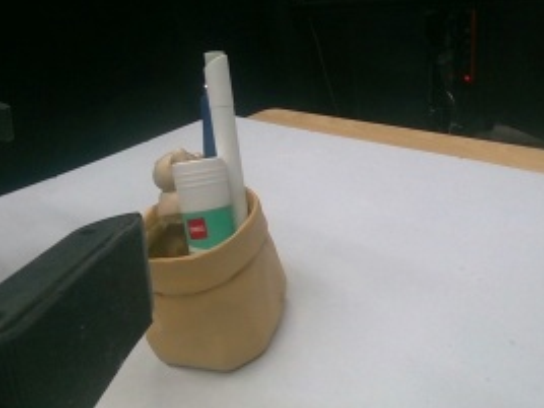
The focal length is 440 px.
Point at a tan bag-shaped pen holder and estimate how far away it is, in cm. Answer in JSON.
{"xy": [220, 287], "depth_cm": 20.7}
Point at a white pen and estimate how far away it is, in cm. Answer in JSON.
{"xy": [216, 72], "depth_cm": 22.8}
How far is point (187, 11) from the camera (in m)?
1.224
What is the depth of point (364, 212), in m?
0.365
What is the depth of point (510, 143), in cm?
196.2
